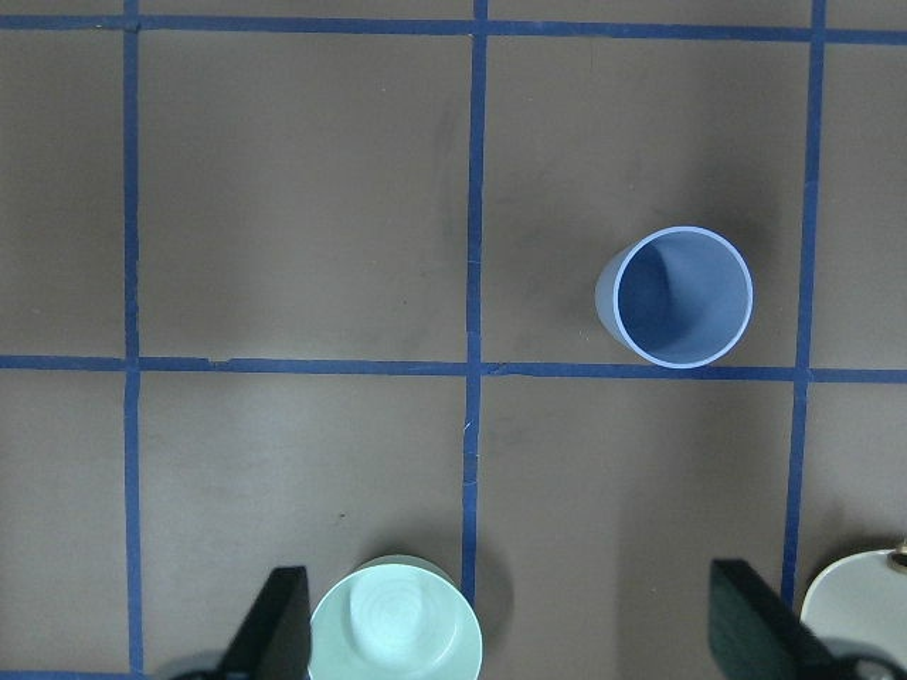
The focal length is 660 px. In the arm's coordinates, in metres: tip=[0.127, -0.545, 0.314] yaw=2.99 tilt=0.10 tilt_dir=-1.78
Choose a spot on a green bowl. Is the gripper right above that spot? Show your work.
Green bowl: at (397, 624)
Where the gripper would land: (472, 416)
Error right in the image: about -0.059 m
Error up in the image: about -0.154 m
Image right, in the arm's axes = (cos(yaw), sin(yaw)) = (cos(2.99), sin(2.99)) = (-0.989, 0.151)
Image up, in the arm's axes = (-sin(yaw), cos(yaw)) = (-0.151, -0.989)
Move = error right * image right + error up * image up = -0.059 * (-0.989, 0.151) + (-0.154) * (-0.151, -0.989) = (0.082, 0.143) m
Goal = tip + move = (0.127, -0.545) + (0.082, 0.143) = (0.209, -0.402) m
Distance to move = sqrt(0.082^2 + 0.143^2) = 0.165 m
Lined up (within 0.02 m)? 0.165 >= 0.02, so no
